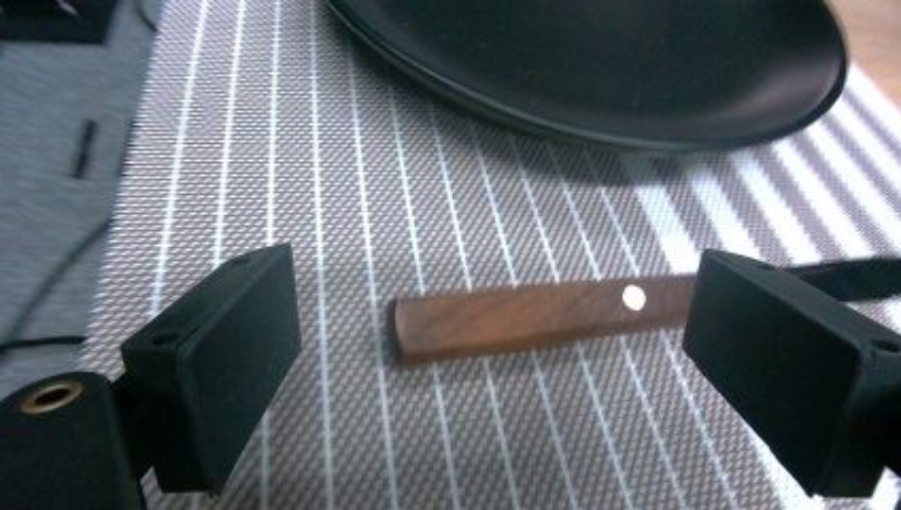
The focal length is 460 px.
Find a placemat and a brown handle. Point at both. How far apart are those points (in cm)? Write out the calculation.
Placemat: pixel (298, 149), depth ~ 14.4 cm
Brown handle: pixel (536, 315), depth ~ 11.2 cm
Offset in the image plane ~ 8.4 cm
Depth offset = 14.4 - 11.2 = 3.2 cm
Total distance = sqrt(offset in the image plane**2 + depth offset**2) = sqrt(8.4**2 + 3.2**2) = 9.0 cm
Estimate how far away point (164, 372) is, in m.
0.060
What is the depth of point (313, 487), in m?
0.097
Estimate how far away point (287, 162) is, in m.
0.141
